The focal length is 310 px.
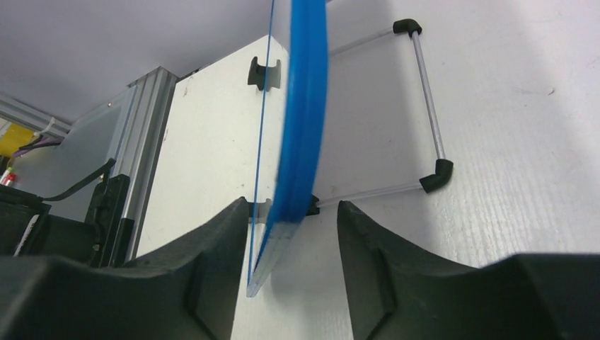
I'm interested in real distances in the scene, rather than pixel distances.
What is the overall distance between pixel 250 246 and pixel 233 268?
5.70 inches

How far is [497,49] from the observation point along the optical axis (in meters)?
0.217

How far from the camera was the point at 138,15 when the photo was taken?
410 millimetres

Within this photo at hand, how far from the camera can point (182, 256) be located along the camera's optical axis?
0.081m

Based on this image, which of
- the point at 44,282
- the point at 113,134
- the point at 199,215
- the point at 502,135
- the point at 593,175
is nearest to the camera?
the point at 44,282

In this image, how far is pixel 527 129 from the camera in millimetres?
186

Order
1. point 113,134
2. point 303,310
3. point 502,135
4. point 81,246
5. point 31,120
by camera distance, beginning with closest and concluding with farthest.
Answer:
point 502,135 < point 303,310 < point 81,246 < point 113,134 < point 31,120

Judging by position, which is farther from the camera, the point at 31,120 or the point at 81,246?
the point at 31,120

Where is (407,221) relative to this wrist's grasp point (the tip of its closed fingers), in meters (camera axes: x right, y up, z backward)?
(0.076, -0.016, -0.053)

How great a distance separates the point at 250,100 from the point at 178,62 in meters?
0.212

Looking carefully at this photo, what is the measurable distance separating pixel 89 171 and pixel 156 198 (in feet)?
0.668

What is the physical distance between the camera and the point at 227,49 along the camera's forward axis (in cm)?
46.1

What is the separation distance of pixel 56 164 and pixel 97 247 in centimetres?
31.7

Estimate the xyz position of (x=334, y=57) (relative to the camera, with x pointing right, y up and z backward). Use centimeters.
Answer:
(3.6, 11.0, -30.2)

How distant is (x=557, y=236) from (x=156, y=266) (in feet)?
0.627

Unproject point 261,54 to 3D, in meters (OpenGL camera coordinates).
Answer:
(-0.044, 0.140, -0.373)

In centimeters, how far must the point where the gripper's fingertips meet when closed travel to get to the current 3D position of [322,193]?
9.9

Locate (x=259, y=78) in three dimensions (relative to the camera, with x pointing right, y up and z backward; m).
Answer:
(-0.040, 0.095, -0.323)

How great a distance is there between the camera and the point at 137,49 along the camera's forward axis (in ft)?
1.505

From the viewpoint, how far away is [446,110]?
0.219 meters

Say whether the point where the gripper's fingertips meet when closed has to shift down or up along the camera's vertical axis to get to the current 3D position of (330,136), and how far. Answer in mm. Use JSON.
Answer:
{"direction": "up", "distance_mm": 47}

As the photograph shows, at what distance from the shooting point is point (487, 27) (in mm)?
228

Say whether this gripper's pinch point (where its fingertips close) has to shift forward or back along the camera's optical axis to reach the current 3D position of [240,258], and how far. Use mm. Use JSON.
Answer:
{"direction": "back", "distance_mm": 21}

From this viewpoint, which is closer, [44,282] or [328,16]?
[44,282]

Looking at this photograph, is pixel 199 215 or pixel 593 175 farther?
pixel 199 215

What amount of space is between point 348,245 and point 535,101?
0.541 ft

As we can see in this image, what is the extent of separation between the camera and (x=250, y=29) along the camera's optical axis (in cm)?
43.1
